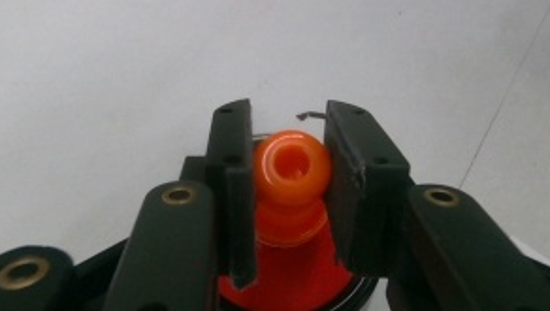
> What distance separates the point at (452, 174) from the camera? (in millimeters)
158 millimeters.
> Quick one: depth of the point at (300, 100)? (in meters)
0.169 meters.
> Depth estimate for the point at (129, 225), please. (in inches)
5.3 inches.
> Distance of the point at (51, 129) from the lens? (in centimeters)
15.0 centimeters.
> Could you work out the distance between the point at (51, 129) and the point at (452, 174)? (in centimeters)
15.2 centimeters.
